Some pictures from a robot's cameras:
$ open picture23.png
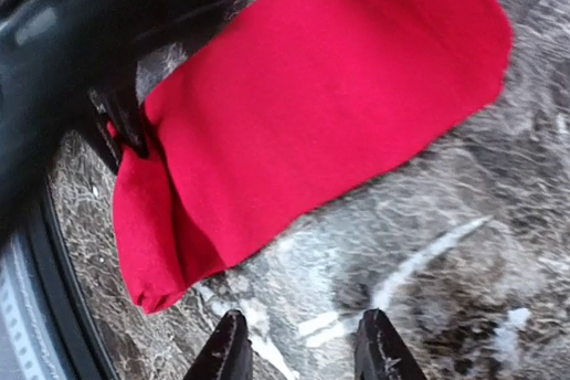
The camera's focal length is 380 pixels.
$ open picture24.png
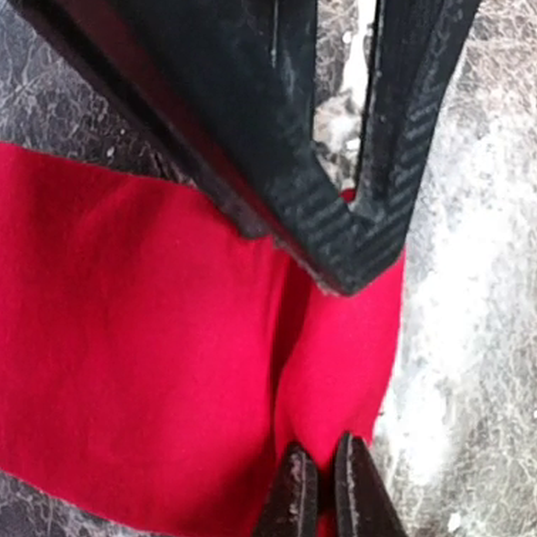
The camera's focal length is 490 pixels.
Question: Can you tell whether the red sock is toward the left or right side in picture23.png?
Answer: right

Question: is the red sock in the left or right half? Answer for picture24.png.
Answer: left

